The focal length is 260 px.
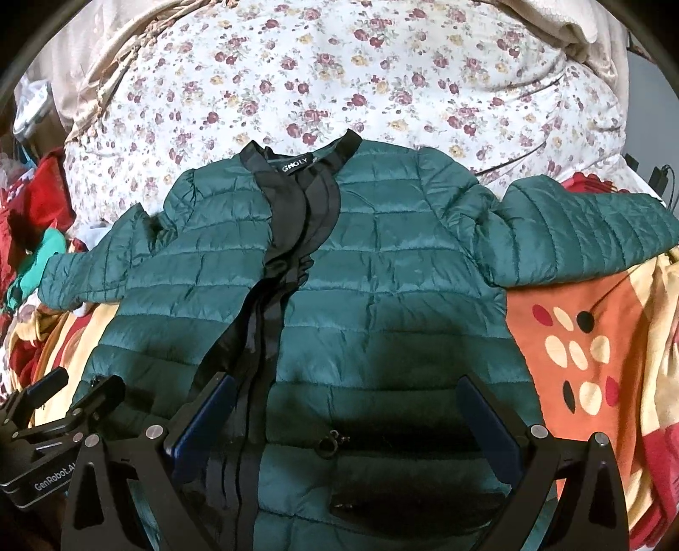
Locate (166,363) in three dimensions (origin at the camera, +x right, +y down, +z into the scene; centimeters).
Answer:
(-15.4, 5.6, 18.8)

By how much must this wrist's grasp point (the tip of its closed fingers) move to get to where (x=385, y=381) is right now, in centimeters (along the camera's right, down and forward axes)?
(2.8, 1.8, 3.6)

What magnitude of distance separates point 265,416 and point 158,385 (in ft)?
0.353

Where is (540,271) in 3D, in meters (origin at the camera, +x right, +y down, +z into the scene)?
(0.181, -0.026, 0.187)

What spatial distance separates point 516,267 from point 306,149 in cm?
33.0

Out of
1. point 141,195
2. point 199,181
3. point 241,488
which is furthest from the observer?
point 141,195

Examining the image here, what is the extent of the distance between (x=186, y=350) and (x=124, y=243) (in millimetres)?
241

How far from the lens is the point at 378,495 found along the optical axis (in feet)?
0.382

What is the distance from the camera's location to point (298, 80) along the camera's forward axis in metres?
0.307

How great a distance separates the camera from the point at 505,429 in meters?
0.064

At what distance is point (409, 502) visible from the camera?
0.365 feet

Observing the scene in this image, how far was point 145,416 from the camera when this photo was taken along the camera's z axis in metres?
0.154

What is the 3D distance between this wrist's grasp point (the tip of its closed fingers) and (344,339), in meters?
0.061

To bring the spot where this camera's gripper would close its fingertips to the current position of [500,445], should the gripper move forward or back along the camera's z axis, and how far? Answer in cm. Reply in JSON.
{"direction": "back", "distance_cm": 6.5}

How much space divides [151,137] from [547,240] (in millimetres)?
684

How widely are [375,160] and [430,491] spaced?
344 millimetres

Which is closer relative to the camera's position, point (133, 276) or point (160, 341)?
point (160, 341)

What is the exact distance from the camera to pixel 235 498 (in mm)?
117

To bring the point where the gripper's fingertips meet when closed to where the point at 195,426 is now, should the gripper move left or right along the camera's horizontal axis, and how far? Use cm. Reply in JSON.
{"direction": "left", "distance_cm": 4.9}

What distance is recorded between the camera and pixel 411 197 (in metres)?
0.274

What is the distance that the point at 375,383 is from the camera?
165mm

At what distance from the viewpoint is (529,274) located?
19.1cm

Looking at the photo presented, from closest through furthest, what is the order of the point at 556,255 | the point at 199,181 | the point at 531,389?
the point at 531,389
the point at 556,255
the point at 199,181

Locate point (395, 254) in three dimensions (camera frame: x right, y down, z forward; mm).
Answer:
(52, -44, 250)

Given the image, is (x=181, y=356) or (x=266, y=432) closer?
(x=266, y=432)

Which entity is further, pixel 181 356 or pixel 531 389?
pixel 181 356

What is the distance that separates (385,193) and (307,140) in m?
0.172
